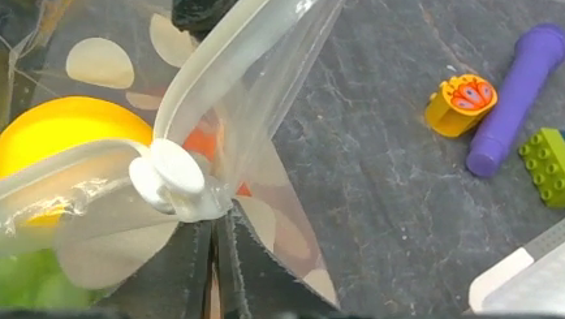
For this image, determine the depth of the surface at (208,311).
Seen from the camera, the surface at (208,311) lies at a depth of 8.3 cm.
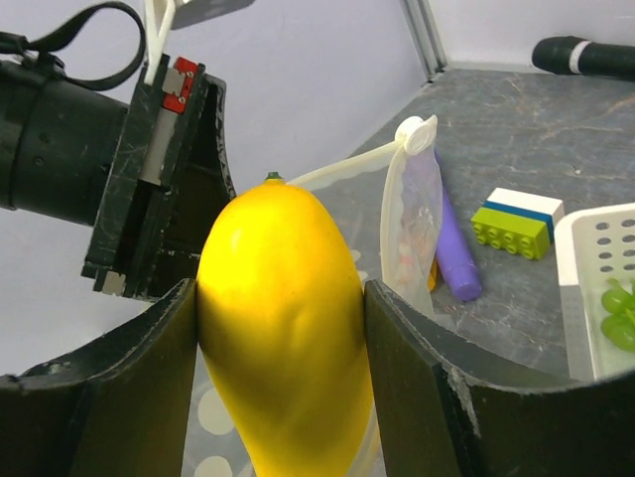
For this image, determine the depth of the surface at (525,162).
Seen from the camera, the surface at (525,162) lies at a depth of 49.5 cm.
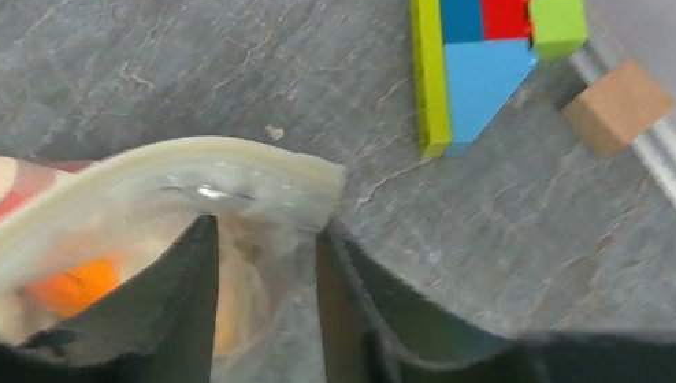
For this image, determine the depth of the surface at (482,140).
Seen from the camera, the surface at (482,140) lies at a depth of 30.5 cm.
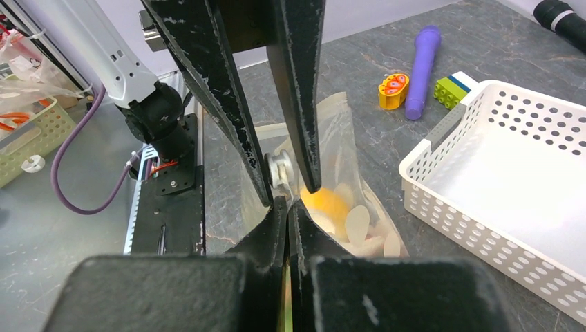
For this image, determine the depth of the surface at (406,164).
Seen from the camera, the surface at (406,164) lies at a depth of 34.8 cm.
